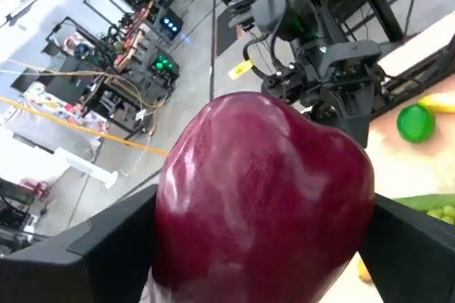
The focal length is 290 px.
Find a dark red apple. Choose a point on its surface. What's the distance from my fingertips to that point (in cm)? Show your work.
Where the fingertips would meet: at (257, 197), depth ≈ 11.0 cm
Dark red apple: at (265, 198), depth ≈ 7.1 cm
Ahead = object depth - fingertip depth = 7.1 - 11.0 = -3.9 cm
Right of the fingertips ≈ -0.2 cm
Down from the fingertips ≈ -0.6 cm
Straight-line distance = √(ahead² + right² + down²) = √((-3.9)² + (-0.2)² + (-0.6)²) = 4.0 cm
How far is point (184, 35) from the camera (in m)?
5.447
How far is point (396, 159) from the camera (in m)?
0.611
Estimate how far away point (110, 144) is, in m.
5.301
